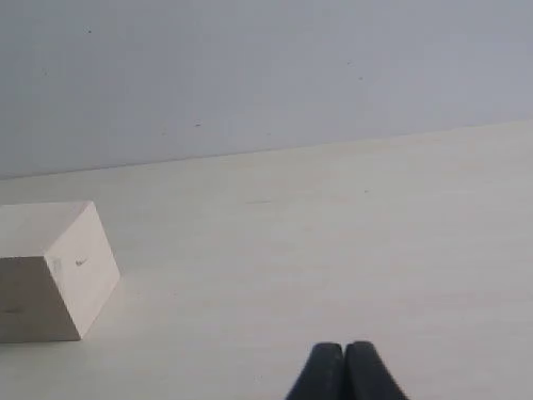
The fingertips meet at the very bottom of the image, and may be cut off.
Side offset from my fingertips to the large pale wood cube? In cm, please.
To be in line with the large pale wood cube, the fingertips should slide 20.3 centimetres left.

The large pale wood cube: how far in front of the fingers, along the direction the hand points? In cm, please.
Along the gripper's pointing direction, the large pale wood cube lies ahead of the fingertips by 25.6 centimetres.

